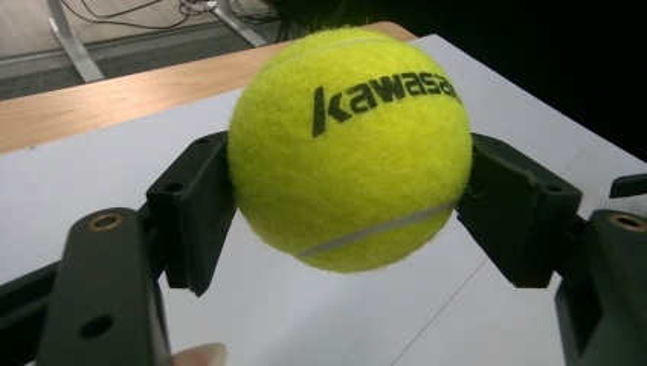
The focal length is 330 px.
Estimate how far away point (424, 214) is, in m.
0.081
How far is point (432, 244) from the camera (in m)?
0.285
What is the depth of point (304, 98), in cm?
7.7
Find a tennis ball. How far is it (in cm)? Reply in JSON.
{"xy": [348, 148], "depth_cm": 7.4}
